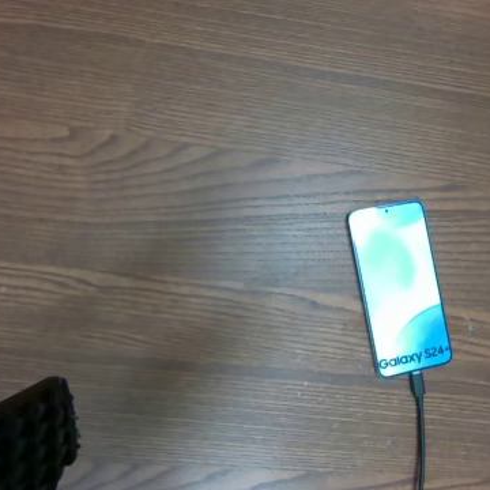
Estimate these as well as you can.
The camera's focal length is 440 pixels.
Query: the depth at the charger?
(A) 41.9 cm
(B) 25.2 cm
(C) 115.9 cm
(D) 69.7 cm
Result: A
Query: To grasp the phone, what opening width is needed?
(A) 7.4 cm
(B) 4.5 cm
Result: A
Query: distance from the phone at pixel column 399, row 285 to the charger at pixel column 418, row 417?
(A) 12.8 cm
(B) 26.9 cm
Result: A
